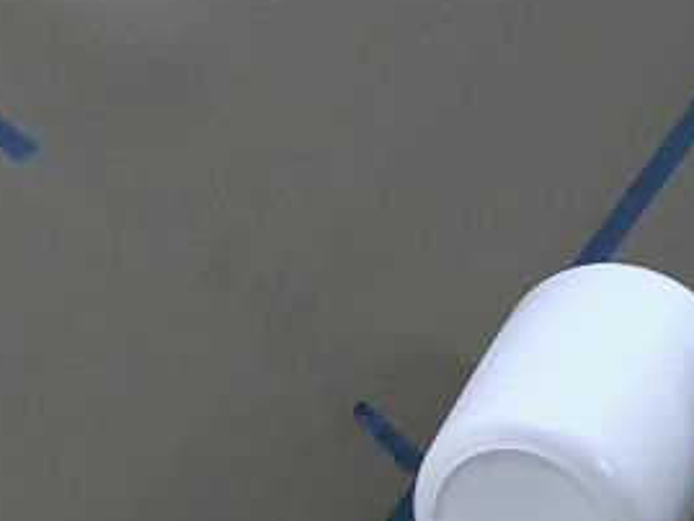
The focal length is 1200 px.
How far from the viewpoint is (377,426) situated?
0.442 meters

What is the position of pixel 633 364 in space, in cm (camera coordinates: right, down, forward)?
(7.0, 2.6, 28.9)

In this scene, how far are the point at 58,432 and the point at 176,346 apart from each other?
0.055 m

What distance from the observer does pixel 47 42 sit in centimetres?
50.2

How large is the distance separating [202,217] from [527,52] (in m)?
0.140

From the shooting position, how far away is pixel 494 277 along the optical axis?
43.8cm

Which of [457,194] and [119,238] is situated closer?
[457,194]

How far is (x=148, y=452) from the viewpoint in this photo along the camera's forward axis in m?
0.464

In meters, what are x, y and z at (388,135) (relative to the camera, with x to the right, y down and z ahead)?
(0.016, -0.048, 0.457)

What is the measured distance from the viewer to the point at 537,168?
0.439m

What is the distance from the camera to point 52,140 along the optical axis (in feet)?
1.624

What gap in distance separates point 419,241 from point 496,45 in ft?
0.263

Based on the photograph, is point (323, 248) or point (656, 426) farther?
point (323, 248)

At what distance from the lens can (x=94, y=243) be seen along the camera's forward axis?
483 mm

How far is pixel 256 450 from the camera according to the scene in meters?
0.453

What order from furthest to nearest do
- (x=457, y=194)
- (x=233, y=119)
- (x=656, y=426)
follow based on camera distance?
(x=233, y=119) > (x=457, y=194) > (x=656, y=426)

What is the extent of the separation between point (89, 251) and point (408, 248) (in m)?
0.127

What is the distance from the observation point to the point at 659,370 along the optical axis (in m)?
0.291

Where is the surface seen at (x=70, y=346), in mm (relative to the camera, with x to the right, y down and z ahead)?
(-104, 33, 479)

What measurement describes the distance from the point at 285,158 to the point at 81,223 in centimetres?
8.5

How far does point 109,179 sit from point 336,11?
11.0 centimetres

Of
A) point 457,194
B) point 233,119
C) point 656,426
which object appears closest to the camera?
point 656,426

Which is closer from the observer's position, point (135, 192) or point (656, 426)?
point (656, 426)
